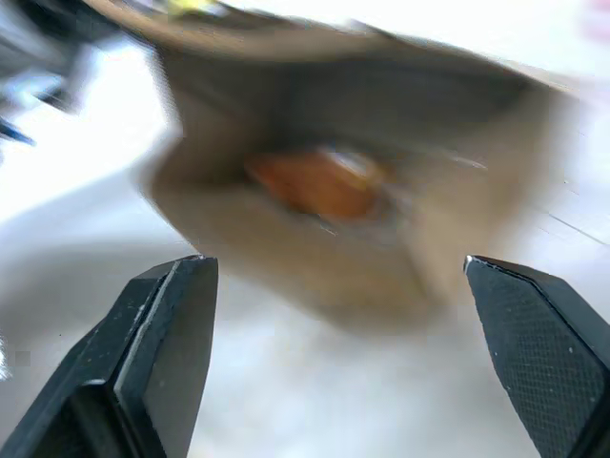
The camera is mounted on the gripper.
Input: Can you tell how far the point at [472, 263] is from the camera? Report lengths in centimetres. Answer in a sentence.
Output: From where the picture was taken, the point at [472, 263] is about 9.9 centimetres away.
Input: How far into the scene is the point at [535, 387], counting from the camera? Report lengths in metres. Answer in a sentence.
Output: The point at [535, 387] sits 0.071 metres from the camera.
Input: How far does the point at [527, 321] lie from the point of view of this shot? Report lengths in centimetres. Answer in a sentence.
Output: Relative to the camera, the point at [527, 321] sits at a depth of 7.3 centimetres.
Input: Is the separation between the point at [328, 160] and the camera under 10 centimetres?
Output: no
